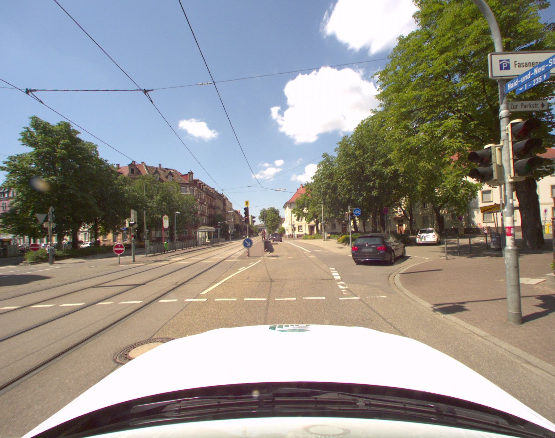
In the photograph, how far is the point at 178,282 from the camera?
336 inches

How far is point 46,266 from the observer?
58.9 ft

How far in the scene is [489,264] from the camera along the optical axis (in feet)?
29.3

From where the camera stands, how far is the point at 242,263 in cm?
1360

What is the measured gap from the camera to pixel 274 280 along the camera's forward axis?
7.97 metres

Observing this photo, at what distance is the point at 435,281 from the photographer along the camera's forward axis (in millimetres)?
6999

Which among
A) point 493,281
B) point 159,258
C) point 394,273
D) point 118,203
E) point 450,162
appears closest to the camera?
point 493,281

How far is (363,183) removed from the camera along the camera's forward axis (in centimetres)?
2139

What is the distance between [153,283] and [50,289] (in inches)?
127

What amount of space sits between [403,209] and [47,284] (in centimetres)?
5562

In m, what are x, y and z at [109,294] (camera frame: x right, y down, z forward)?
(-4.67, 2.08, 7.08)

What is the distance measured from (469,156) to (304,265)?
8616 mm

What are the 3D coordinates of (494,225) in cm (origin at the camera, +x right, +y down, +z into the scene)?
(3208, 90, 3577)

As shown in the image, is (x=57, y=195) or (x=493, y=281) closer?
(x=493, y=281)

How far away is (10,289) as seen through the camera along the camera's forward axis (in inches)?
347

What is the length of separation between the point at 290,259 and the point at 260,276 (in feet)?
19.8

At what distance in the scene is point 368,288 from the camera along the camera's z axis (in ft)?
21.7

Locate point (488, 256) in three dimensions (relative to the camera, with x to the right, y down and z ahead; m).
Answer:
(9.74, 1.71, 11.08)

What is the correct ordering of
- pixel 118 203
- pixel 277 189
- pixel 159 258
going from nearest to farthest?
pixel 159 258 < pixel 118 203 < pixel 277 189

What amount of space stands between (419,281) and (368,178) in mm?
15601

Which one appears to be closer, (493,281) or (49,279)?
(493,281)

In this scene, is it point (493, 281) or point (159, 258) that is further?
point (159, 258)

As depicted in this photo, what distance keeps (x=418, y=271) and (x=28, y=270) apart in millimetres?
21885
